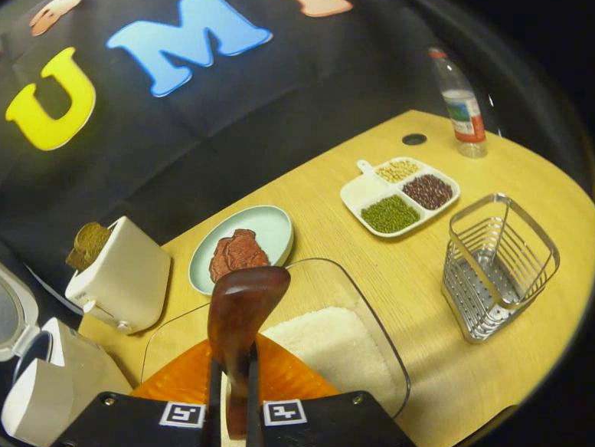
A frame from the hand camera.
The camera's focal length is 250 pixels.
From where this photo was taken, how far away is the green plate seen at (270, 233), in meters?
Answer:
0.419 m.
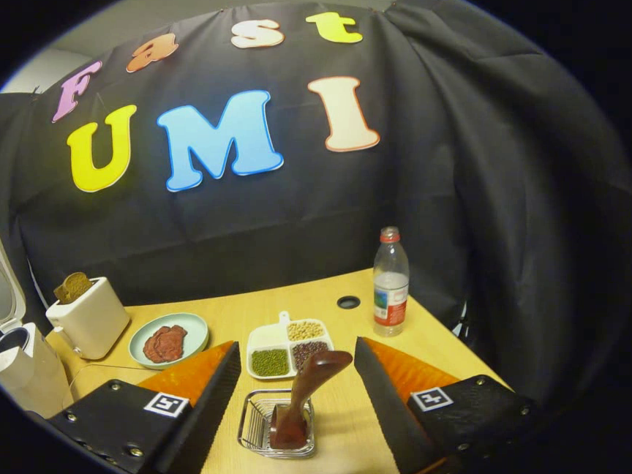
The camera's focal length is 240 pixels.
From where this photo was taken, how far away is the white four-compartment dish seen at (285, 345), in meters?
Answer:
0.375 m.
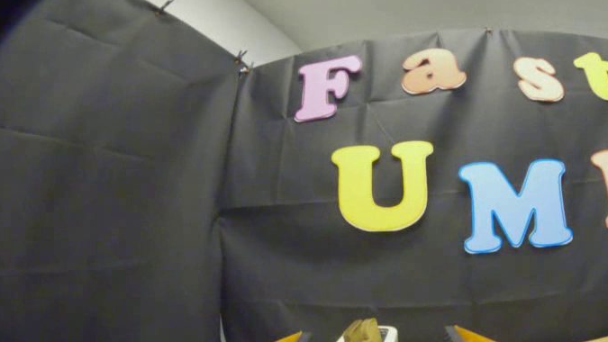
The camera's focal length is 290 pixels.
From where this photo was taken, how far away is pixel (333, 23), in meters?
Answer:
2.553 m.
